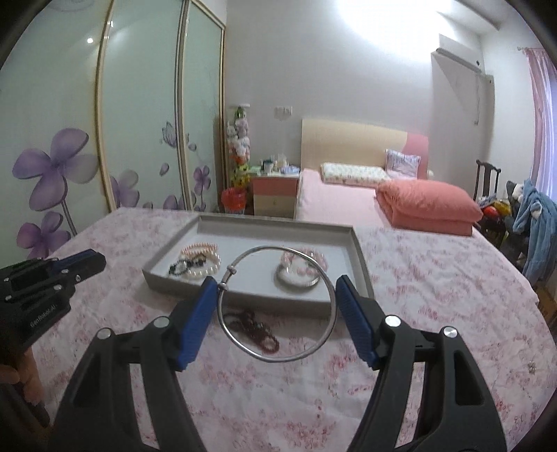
Query: Camera distance of pixel 273,99, in metres?
Result: 2.00
Query: Range to pixel 346,228, in metres?
Result: 0.41
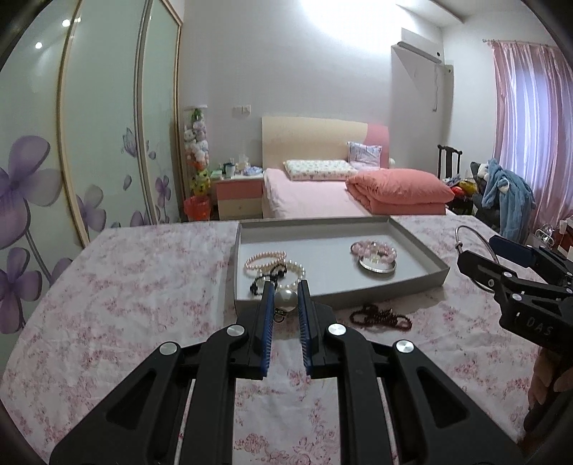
Query: Camera distance of pixel 178,213, in metres?
Result: 2.07
Query: Range to pixel 301,374, in metres?
Result: 0.19
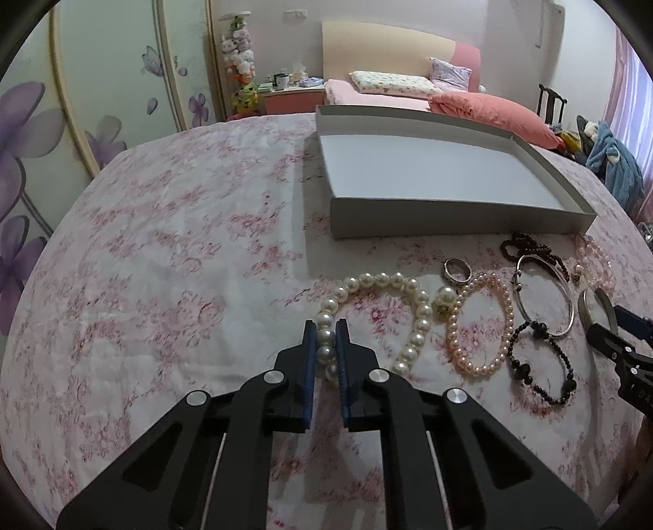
Query: Camera distance of pixel 298,451, in metres?
Result: 0.09
Query: Range to pixel 131,308, in metres?
Result: 0.13
